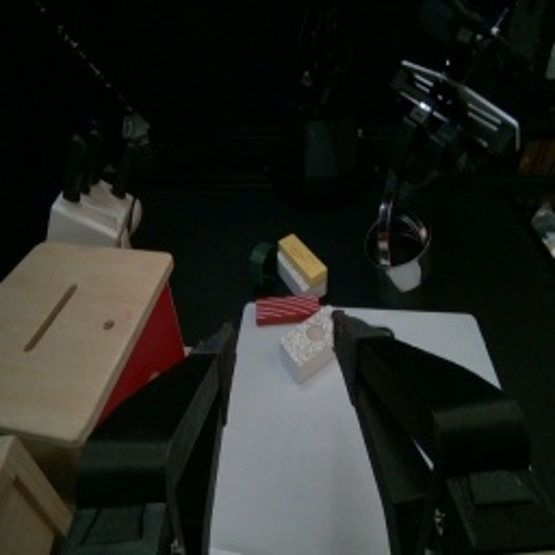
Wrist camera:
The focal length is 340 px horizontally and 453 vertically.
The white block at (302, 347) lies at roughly 248 mm from the camera.
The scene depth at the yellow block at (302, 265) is 286 mm.
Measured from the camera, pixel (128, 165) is 235 mm away.
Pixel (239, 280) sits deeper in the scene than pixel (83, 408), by 167 mm.
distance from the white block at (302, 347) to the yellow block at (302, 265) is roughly 60 mm
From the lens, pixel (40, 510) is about 138 mm away.
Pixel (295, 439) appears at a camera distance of 224 mm.
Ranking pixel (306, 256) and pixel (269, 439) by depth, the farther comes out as pixel (306, 256).
